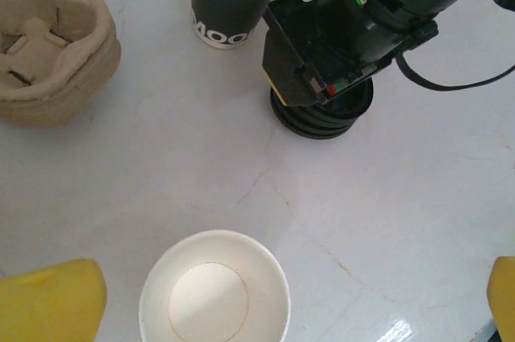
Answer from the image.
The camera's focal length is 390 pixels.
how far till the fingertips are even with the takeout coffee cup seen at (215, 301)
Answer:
I'd say 0.15 meters.
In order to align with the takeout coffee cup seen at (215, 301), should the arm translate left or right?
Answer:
Left!
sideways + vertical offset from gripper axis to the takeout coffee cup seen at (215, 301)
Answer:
Move the gripper 0.06 meters to the left and 0.18 meters down.
